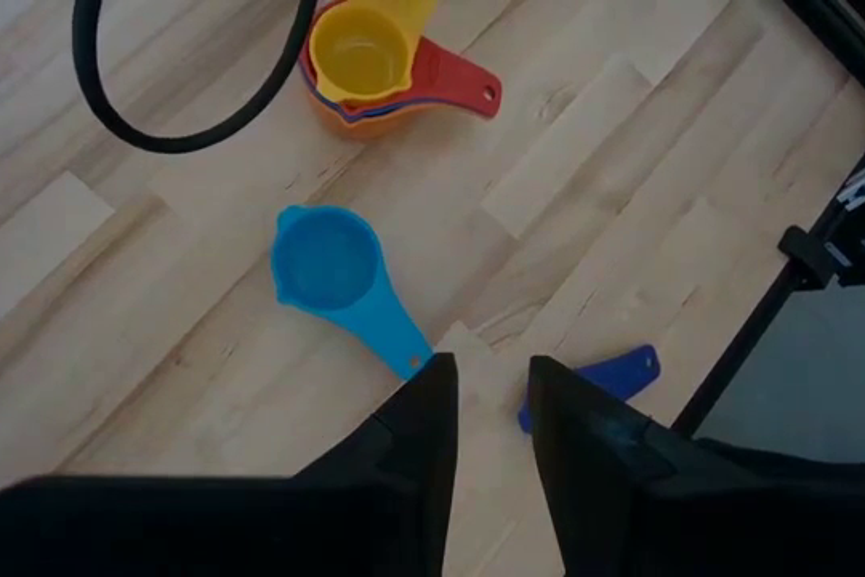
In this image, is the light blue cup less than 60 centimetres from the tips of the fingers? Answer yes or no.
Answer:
Yes
